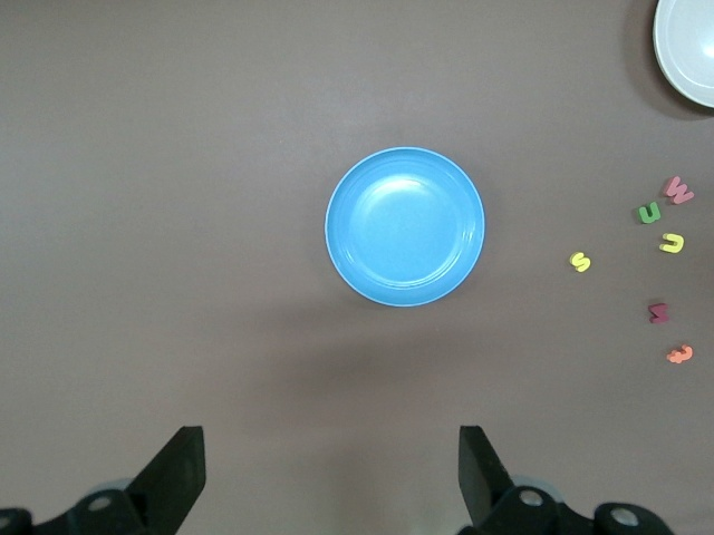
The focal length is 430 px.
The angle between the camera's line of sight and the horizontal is 81°.
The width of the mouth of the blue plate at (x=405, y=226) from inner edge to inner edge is 187 millimeters.
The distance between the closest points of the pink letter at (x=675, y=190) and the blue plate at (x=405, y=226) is 233 millimeters.
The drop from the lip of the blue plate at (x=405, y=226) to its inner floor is 21 millimeters.
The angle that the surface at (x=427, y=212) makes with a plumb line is 88°.
